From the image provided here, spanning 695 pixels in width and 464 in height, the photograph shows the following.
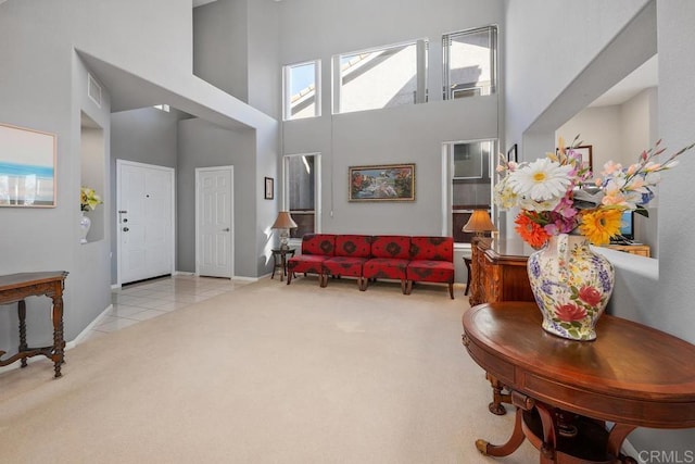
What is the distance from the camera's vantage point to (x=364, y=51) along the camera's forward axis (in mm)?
5898

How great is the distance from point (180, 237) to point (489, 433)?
629 cm

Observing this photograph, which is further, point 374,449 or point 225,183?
point 225,183

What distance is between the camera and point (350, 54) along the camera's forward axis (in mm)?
6020

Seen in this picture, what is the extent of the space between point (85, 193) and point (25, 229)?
834 mm

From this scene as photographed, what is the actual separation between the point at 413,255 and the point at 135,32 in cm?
465

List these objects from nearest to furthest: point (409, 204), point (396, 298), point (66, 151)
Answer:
point (66, 151) → point (396, 298) → point (409, 204)

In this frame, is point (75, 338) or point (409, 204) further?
point (409, 204)

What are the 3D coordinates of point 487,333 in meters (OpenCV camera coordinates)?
(0.52, 0.37, 1.16)

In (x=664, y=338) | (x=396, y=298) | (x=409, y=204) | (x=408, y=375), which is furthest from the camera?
(x=409, y=204)

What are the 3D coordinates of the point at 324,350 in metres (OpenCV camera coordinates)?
(-0.21, 1.05, 2.78)

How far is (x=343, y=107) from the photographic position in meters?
6.12

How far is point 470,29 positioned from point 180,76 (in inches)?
181

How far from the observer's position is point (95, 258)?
342cm

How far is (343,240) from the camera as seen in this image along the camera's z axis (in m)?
5.69

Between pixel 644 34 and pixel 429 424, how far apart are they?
2309mm

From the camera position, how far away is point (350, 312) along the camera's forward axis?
3902mm

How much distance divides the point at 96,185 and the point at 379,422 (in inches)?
158

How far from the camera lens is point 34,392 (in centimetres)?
212

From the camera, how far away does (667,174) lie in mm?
1219

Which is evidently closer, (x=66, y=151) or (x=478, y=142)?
(x=66, y=151)

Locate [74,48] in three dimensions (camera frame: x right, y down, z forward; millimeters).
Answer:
(-2477, -1665, 2854)

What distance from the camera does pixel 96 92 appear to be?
3461mm
